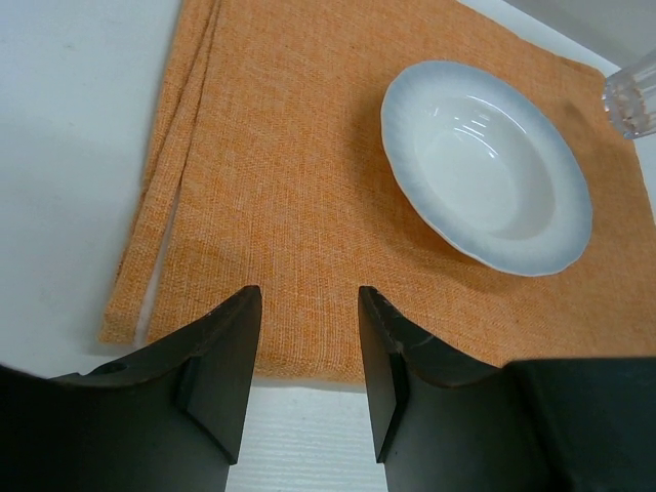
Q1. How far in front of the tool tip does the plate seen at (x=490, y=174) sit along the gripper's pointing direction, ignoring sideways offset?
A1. about 16.8 centimeters

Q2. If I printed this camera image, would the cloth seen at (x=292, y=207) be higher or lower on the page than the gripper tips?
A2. higher

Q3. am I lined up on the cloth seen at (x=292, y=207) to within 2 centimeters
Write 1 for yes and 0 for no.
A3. 0

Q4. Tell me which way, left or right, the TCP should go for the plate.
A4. right

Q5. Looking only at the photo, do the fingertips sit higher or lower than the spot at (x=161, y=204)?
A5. lower

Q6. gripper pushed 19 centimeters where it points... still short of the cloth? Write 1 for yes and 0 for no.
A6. 0

